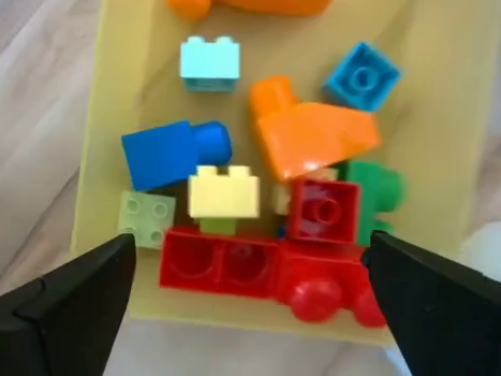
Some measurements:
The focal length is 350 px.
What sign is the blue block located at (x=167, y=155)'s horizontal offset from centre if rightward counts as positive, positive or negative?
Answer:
negative
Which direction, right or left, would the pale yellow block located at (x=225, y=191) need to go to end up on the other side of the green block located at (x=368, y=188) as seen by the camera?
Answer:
right
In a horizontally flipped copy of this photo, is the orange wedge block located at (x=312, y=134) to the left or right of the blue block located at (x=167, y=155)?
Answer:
left
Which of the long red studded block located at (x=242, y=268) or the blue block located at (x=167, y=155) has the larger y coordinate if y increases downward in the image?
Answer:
the long red studded block
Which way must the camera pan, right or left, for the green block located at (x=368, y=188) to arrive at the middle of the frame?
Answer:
right
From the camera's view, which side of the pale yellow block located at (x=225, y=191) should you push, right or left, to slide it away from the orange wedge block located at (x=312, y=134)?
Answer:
right
